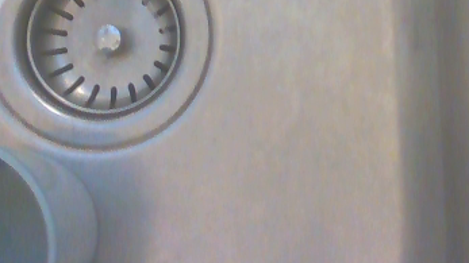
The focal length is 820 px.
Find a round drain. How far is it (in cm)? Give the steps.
Pixel: (104, 24)
Edges: (26, 39), (180, 39)
Span in pixels = 180 - 26 = 154 px
True span ≈ 7.6 cm
Distance from the camera = focal length · true span / span in pixels = 820 · 7.6 / 154 = 40.5 cm
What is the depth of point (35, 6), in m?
0.409
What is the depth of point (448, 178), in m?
0.384
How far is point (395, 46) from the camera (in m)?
0.398
